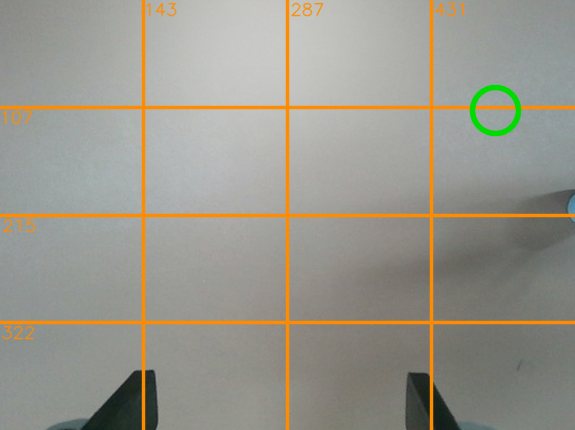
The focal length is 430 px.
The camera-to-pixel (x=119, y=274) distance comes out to 0.629 meters.
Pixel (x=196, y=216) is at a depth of 0.620 meters.
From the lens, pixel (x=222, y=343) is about 0.633 meters away.
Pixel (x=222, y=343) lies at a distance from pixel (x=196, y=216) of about 0.194 meters.
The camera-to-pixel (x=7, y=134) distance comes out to 0.620 meters.
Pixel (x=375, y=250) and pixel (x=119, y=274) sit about 0.376 meters from each other.
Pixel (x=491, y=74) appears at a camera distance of 0.594 meters.
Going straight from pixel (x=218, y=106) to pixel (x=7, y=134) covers 0.301 meters.
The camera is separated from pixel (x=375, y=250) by 0.616 meters.
